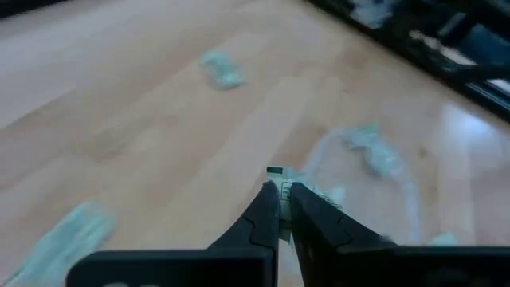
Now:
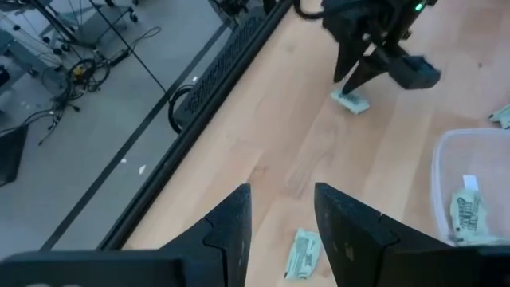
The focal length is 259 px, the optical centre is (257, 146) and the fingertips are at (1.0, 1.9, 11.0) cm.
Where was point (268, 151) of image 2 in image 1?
[77, 92]
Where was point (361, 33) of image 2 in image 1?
out of view
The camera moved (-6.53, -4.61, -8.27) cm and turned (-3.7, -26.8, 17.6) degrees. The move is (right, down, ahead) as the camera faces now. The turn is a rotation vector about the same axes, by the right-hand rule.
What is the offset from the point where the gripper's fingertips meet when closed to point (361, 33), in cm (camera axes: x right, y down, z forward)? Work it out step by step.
In image 1: out of view, so can't triangulate
Estimated depth ≈ 28.3 cm
Right of the camera ≈ 11.5 cm
Down from the camera ≈ -12.5 cm
Offset = (right, down, depth) - fingertips = (11.5, -12.5, 28.3) - (1.0, 1.9, 11.0) = (10.5, -14.4, 17.3) cm
Between the fingers? no
